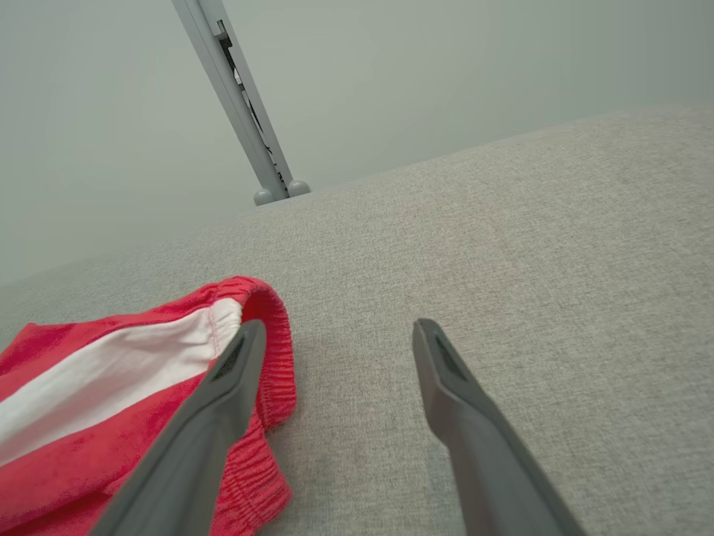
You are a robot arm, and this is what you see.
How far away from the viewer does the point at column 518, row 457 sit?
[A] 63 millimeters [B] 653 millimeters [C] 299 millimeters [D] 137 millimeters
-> [A] 63 millimeters
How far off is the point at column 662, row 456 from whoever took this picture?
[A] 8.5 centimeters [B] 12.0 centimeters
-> [B] 12.0 centimeters
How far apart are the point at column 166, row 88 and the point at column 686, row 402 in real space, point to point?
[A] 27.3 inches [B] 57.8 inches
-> [A] 27.3 inches
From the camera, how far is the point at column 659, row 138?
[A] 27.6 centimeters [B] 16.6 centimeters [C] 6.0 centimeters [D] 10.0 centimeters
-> [A] 27.6 centimeters
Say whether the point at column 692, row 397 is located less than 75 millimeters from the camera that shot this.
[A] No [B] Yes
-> [A] No
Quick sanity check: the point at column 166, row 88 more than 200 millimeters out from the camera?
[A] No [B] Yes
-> [B] Yes
